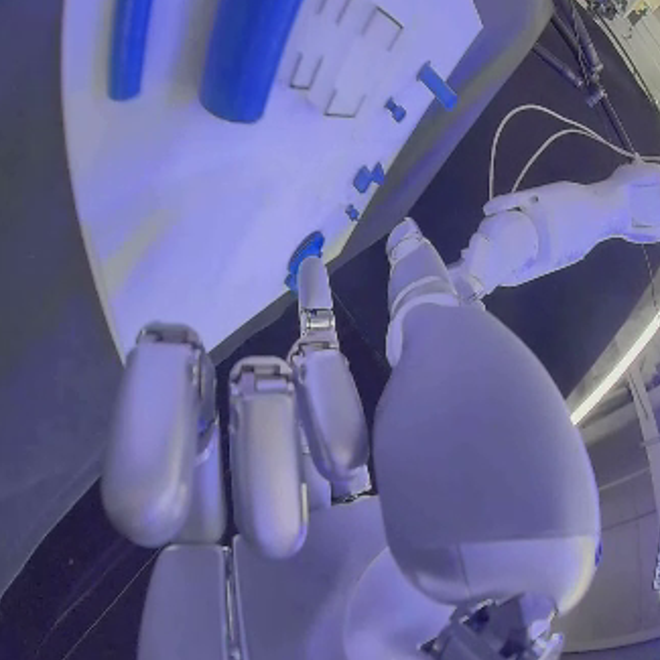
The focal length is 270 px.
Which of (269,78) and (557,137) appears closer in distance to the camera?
(269,78)

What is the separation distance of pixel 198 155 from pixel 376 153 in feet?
0.767

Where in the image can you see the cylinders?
(254, 5)

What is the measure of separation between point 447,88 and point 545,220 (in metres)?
0.229

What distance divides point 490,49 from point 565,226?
25.1 centimetres

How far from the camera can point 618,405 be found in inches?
65.63

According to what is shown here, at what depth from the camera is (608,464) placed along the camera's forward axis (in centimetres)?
156.0

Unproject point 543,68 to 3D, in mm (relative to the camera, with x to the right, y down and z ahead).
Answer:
(517, -554, 436)

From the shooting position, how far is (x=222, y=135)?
13.7 centimetres

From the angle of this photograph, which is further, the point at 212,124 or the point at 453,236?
the point at 453,236

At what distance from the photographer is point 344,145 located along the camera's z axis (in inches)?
9.51

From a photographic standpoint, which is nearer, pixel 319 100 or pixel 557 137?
pixel 319 100

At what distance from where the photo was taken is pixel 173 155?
0.400ft

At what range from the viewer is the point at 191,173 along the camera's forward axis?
140 millimetres

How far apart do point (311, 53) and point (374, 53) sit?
0.163ft

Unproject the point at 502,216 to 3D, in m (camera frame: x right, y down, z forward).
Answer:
(0.242, -0.134, 0.328)

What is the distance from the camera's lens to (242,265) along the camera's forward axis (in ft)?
0.868

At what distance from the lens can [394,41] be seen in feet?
0.466
